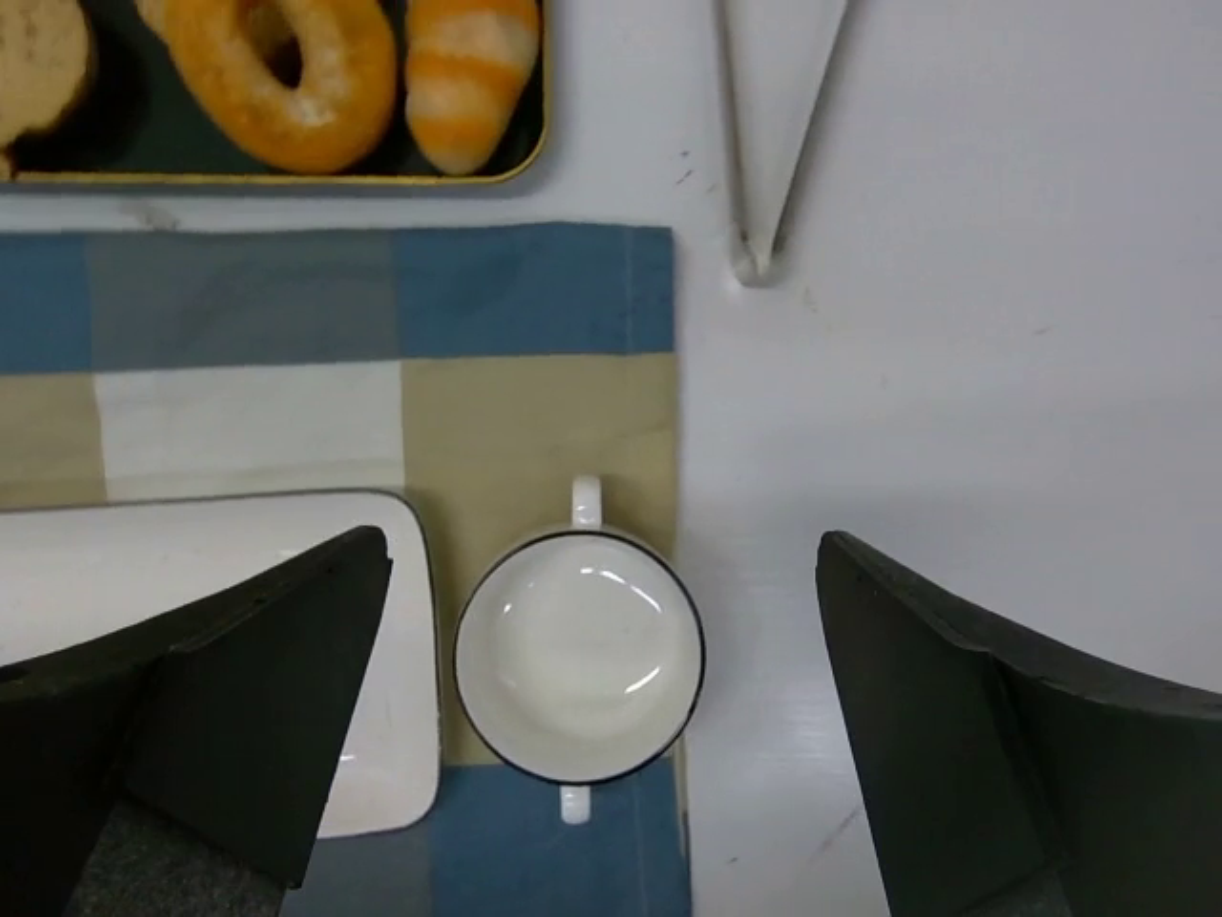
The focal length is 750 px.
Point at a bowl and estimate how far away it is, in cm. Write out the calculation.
Pixel: (606, 575)
Edge pixels: (493, 565), (673, 745)
Size in the image = sqrt((673 - 493)**2 + (745 - 565)**2) = 255 px
Real size ~ 10.6 cm
Distance from the camera = focal length * real size / size in the image = 750 * 10.6 / 255 = 31.2 cm
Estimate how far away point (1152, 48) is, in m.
0.386
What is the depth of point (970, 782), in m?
0.083
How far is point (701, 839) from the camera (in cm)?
36.6
